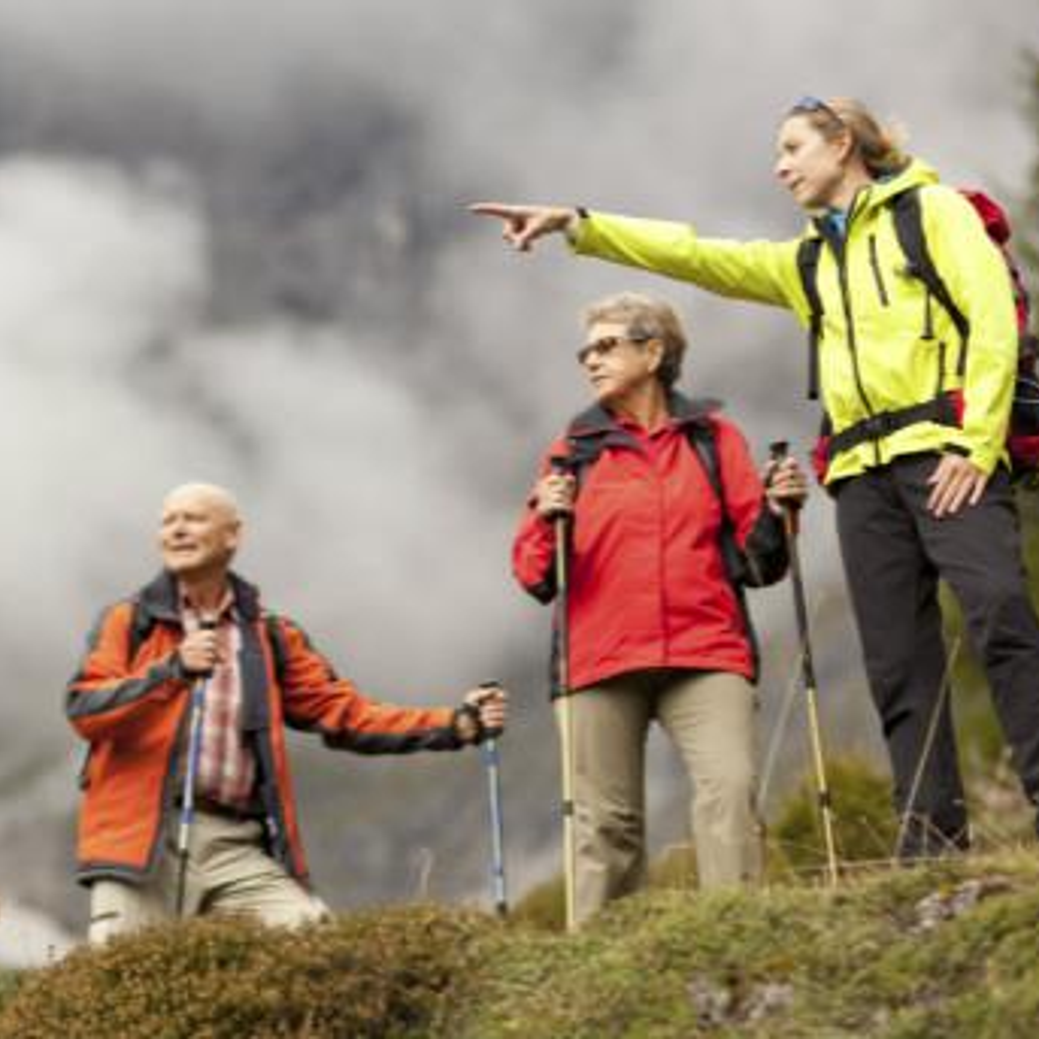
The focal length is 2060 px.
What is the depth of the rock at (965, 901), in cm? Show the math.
Endpoints: (913, 929), (1008, 878)
Real span: about 33.2 cm
Span in the image = sqrt((1008 - 913)^2 + (929 - 878)^2) = 108 px
Depth = focal length * real span / span in the image = 2060 * 33.2 / 108 = 633.3 cm
